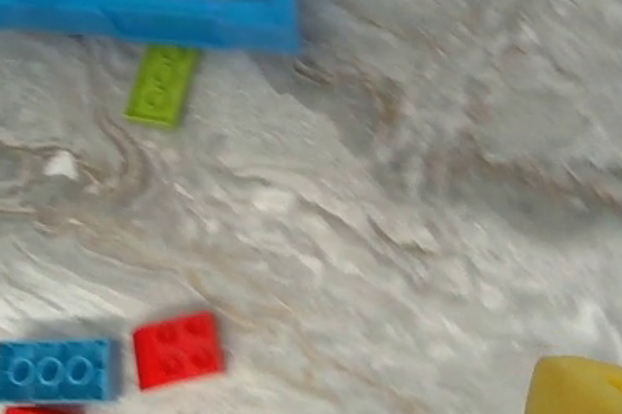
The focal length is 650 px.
Coming at the small red lego located at <180, 348> from the same side as the light-blue lego located at <72, 371>: is that the right or left in the camera image?
=> Left.
If a banner gradually covered the image from the top down, which of the small red lego located at <180, 348> or the green brick located at <162, 85> would be hidden first?
=> The green brick.
Drawing a vertical divider line midway between the small red lego located at <180, 348> and the light-blue lego located at <72, 371>, which side of it is the small red lego located at <180, 348> on, left or right?
=> Right.
